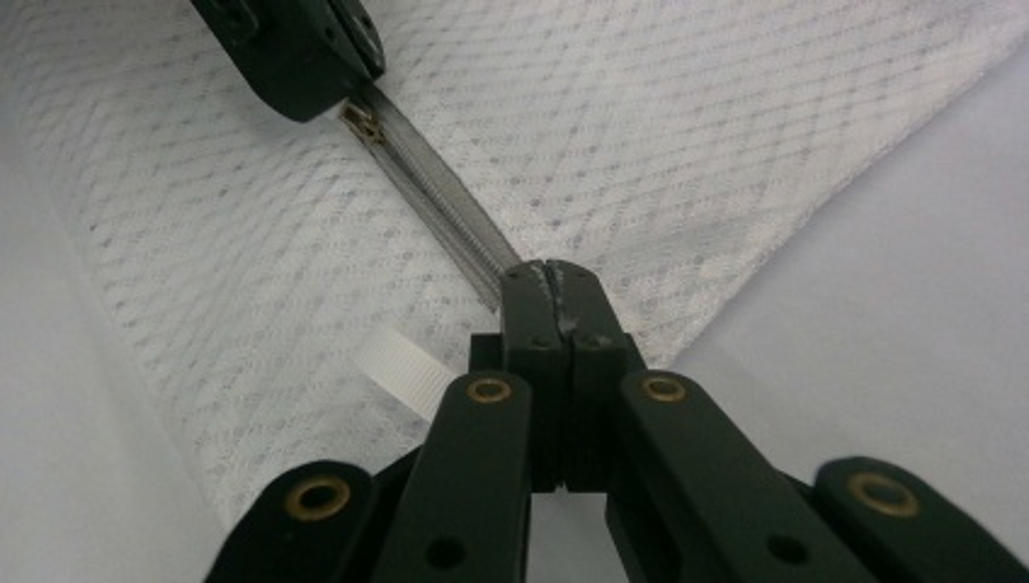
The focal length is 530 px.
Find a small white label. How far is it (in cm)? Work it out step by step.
Pixel: (399, 365)
Endpoints: (389, 394), (423, 347)
Apparent size = √((423 - 389)² + (394 - 347)²) = 58 px
Real size ≈ 1.0 cm
Depth = focal length × real size / apparent size = 530 × 1.0 / 58 = 9.1 cm
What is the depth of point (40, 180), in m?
0.15
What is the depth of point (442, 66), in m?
0.14
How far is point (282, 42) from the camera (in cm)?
10.9
